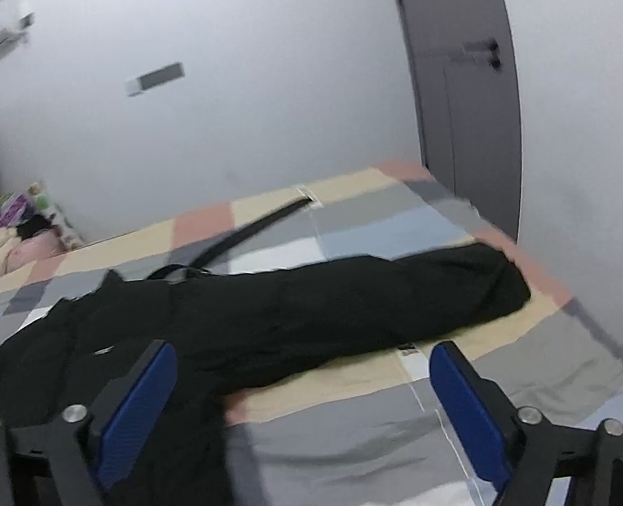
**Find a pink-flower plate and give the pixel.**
I'd need a view that shows the pink-flower plate, and this one doesn't.

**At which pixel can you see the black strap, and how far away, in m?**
(250, 231), 0.81 meters

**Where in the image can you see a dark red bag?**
This photo doesn't show any dark red bag.

